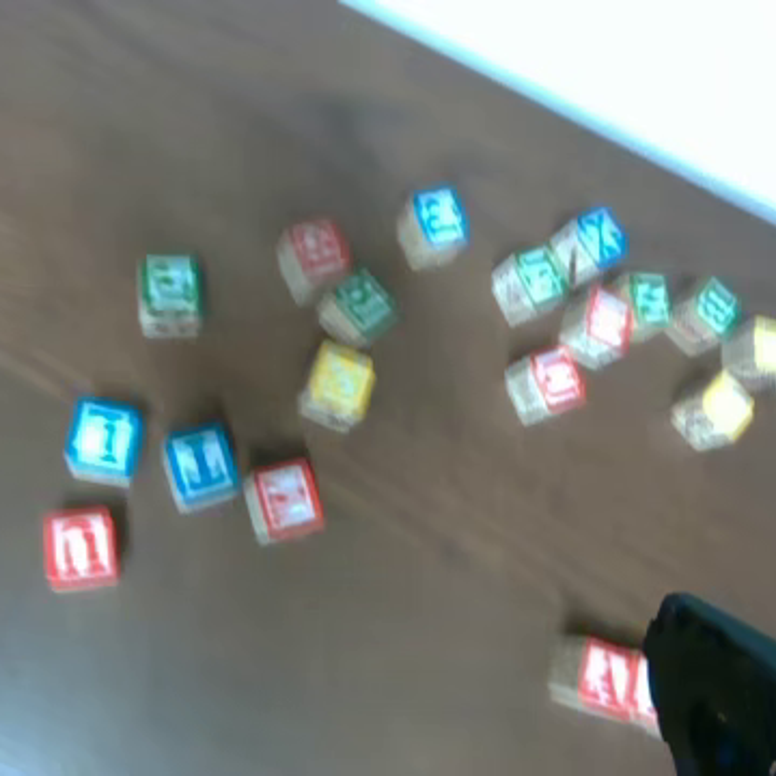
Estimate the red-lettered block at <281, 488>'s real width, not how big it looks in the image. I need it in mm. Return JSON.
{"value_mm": 36}
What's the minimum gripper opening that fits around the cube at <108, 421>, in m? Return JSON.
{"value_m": 0.034}
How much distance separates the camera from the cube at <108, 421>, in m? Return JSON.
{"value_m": 0.342}
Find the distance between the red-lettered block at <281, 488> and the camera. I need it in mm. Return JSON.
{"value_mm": 353}
